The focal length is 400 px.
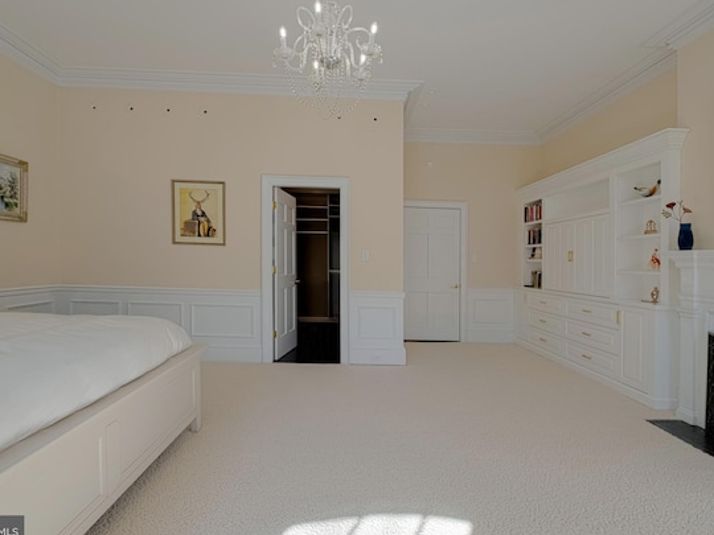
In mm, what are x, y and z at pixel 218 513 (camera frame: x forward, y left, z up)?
(1915, 652, -1159)

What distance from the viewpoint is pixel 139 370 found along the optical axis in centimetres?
206

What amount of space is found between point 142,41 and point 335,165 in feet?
7.15

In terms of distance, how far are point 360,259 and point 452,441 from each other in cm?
242

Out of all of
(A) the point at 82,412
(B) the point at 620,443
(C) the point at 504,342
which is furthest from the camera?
(C) the point at 504,342

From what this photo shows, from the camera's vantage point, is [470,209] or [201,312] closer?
[201,312]

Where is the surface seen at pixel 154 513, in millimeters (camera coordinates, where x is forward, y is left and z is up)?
(1910, 955, -1156)

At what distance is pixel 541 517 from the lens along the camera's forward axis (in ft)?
6.28

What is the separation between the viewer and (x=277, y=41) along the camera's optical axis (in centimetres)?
371

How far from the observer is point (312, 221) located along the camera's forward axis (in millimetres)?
7888

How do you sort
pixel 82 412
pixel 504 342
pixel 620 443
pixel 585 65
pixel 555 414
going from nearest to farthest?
pixel 82 412 < pixel 620 443 < pixel 555 414 < pixel 585 65 < pixel 504 342

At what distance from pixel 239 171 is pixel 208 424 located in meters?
2.82

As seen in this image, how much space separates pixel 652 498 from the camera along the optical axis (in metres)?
2.08

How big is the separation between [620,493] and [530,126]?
4.93 meters

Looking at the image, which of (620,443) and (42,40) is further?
(42,40)

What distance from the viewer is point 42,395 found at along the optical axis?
1.44 metres

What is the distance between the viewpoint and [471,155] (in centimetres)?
607

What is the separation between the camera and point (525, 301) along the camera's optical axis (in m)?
5.70

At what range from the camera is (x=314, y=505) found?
78.4 inches

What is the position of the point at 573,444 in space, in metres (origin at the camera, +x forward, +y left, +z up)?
(2.67, -1.42, -1.16)

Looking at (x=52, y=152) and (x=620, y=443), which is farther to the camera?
(x=52, y=152)

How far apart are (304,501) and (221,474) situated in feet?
1.78

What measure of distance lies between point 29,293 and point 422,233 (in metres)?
4.82
